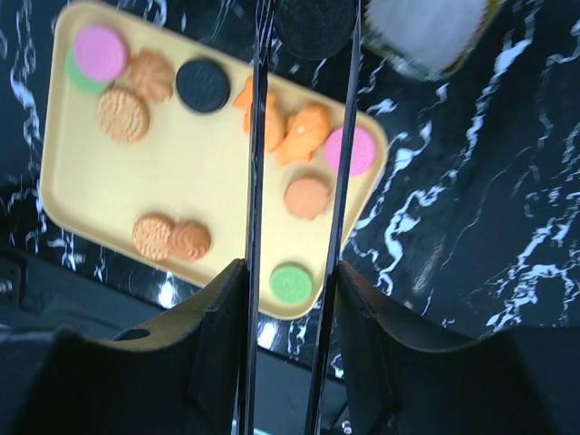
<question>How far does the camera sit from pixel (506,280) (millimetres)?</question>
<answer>340 mm</answer>
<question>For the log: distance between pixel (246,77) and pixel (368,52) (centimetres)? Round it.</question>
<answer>10 cm</answer>
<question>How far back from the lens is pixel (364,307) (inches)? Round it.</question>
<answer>4 in</answer>
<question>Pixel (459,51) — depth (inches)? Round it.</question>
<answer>10 in</answer>
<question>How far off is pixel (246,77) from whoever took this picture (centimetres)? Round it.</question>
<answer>30 cm</answer>
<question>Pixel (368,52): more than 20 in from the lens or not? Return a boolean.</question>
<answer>false</answer>
